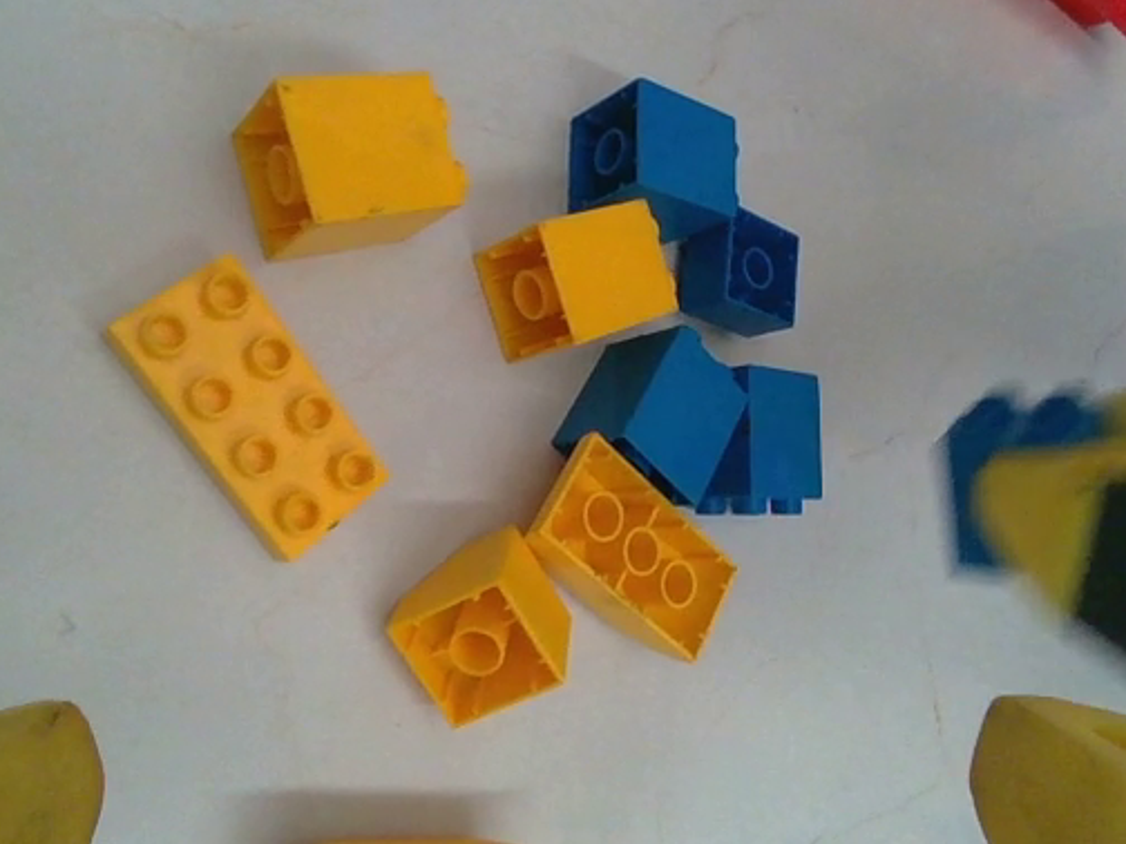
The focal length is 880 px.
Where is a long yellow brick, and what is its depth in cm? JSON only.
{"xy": [246, 405], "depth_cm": 19.2}
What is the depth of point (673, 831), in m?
0.259
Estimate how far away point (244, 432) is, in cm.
19.1
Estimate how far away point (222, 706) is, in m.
0.191
